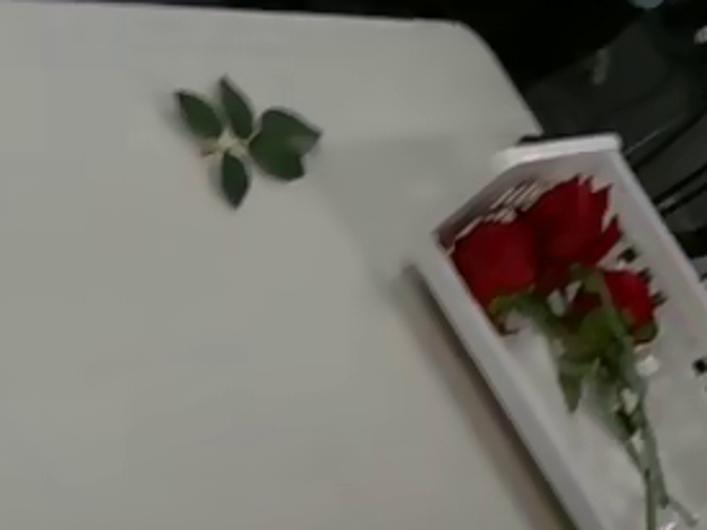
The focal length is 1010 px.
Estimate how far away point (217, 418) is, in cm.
58.4
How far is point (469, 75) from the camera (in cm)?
110.2
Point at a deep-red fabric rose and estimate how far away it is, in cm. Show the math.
Pixel: (566, 227)
Endpoints: (557, 186), (581, 264)
Span in the image = √((581 - 557)² + (264 - 186)²) = 82 px
True span ≈ 6.8 cm
Distance = focal length × true span / span in the image = 1010 × 6.8 / 82 = 83.8 cm
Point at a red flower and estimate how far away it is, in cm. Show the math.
Pixel: (492, 261)
Endpoints: (481, 222), (514, 295)
Span in the image = √((514 - 481)² + (295 - 222)²) = 80 px
True span ≈ 6.4 cm
Distance = focal length × true span / span in the image = 1010 × 6.4 / 80 = 80.8 cm
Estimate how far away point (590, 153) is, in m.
0.89
